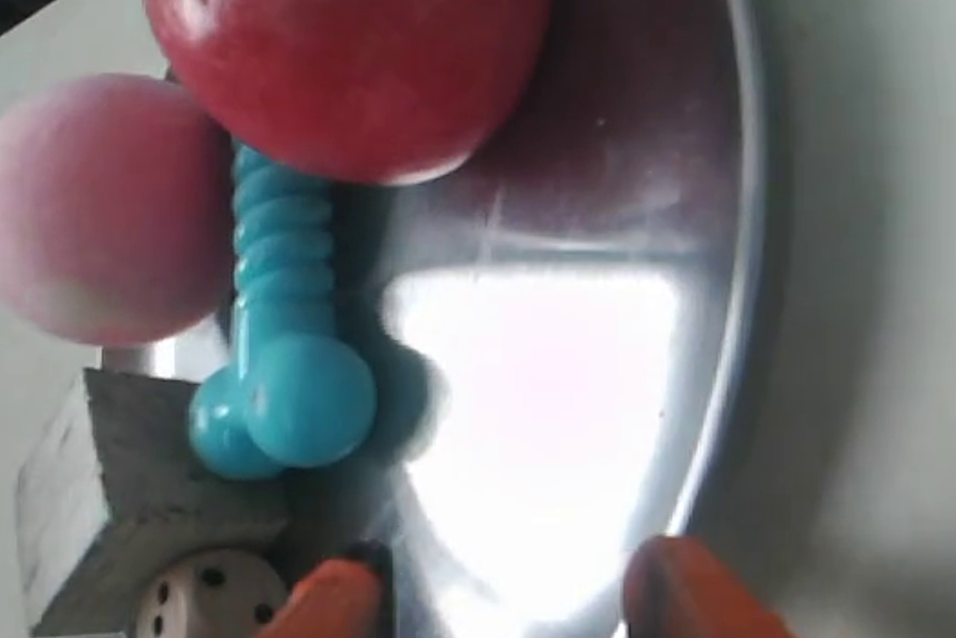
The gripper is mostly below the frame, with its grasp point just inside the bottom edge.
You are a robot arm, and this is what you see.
What's the distance from the claw tips to the die at (206, 606)? Round it.

About 13 cm straight-line.

